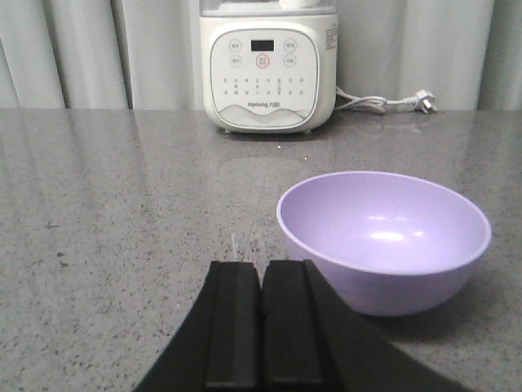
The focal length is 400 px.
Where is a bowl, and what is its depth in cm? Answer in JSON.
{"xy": [397, 241], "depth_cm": 31.5}
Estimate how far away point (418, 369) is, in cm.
6.7
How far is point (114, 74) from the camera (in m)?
0.78
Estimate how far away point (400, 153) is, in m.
0.53
